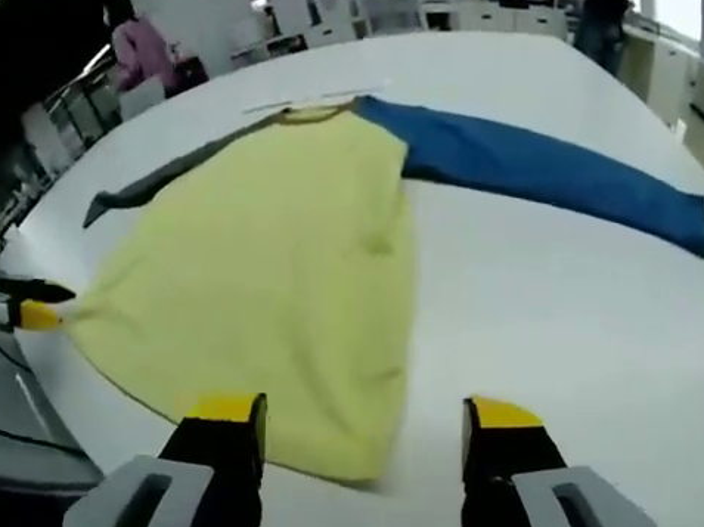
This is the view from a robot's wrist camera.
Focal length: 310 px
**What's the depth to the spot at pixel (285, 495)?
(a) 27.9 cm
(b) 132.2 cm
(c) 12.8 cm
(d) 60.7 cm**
(c)

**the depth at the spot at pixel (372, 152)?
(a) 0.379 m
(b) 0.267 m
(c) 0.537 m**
(b)

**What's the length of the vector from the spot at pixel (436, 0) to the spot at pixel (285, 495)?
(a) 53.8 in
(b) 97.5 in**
(b)

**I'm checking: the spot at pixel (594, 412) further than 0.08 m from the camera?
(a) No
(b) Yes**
(b)

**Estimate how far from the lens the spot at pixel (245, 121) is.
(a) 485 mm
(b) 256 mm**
(a)

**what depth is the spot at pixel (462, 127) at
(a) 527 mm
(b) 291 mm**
(b)

